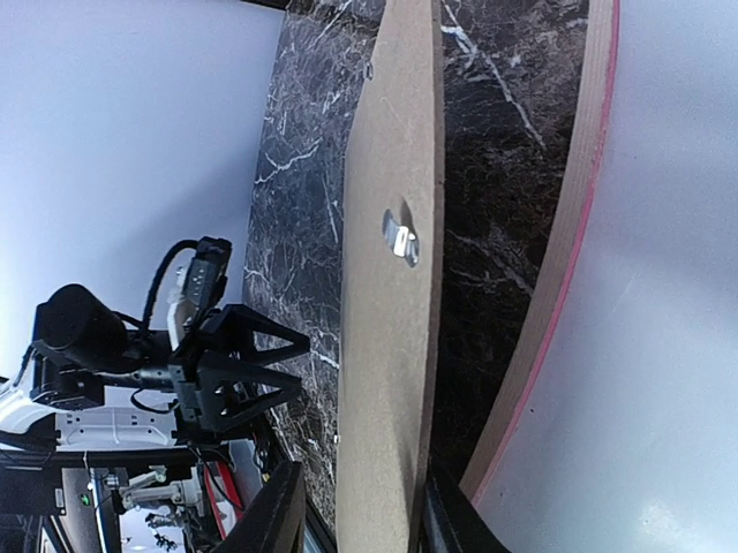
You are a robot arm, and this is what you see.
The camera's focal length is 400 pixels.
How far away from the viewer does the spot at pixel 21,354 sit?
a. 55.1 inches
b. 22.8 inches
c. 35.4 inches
b. 22.8 inches
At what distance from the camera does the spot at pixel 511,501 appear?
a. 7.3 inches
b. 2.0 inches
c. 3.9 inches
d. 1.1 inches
a. 7.3 inches
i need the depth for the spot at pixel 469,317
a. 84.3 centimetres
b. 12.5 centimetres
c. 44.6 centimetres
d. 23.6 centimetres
d. 23.6 centimetres
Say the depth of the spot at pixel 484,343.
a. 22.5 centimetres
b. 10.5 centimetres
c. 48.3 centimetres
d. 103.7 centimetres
a. 22.5 centimetres
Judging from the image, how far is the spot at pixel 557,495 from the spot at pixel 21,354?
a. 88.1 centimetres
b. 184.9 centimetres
a. 88.1 centimetres
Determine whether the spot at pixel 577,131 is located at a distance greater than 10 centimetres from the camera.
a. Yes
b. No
a. Yes
